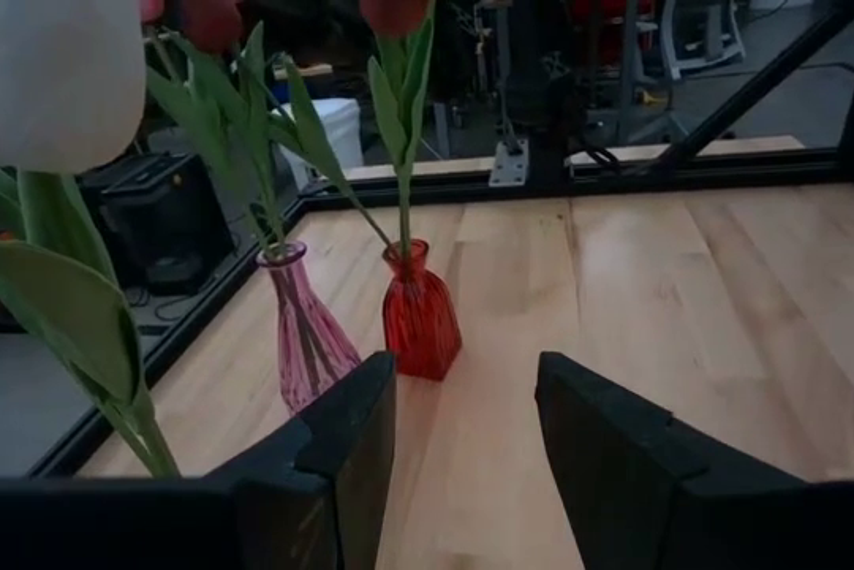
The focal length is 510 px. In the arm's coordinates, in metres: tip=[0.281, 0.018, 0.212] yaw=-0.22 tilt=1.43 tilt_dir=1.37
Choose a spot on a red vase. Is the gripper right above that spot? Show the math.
Red vase: at (418, 311)
Spot straight below the gripper: below the image
Error right in the image ≈ -0.038 m
Error up in the image ≈ 0.273 m
Image right, in the arm's axes = (cos(yaw), sin(yaw)) = (cos(-0.22), sin(-0.22)) = (0.976, -0.218)
Image up, in the arm's axes = (-sin(yaw), cos(yaw)) = (0.218, 0.976)
Move = error right × image right + error up × image up = -0.038 × (0.976, -0.218) + 0.273 × (0.218, 0.976) = (0.022, 0.275) m
Target = tip + move = (0.281, 0.018) + (0.022, 0.275) = (0.303, 0.293) m
Distance to move = √(0.022² + 0.275²) = 0.276 m
Lined up (within 0.02 m)? 0.276 ≥ 0.02, so no
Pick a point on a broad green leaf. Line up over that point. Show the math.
Broad green leaf: at (386, 105)
Spot straight below the gripper: below the image
Error right in the image ≈ -0.030 m
Error up in the image ≈ 0.203 m
Image right, in the arm's axes = (cos(yaw), sin(yaw)) = (cos(-0.22), sin(-0.22)) = (0.976, -0.218)
Image up, in the arm's axes = (-sin(yaw), cos(yaw)) = (0.218, 0.976)
Move = error right × image right + error up × image up = -0.030 × (0.976, -0.218) + 0.203 × (0.218, 0.976) = (0.015, 0.205) m
Target = tip + move = (0.281, 0.018) + (0.015, 0.205) = (0.296, 0.223) m
Distance to move = √(0.015² + 0.205²) = 0.206 m
Lined up before the move (within 0.02 m)? 0.206 ≥ 0.02, so no
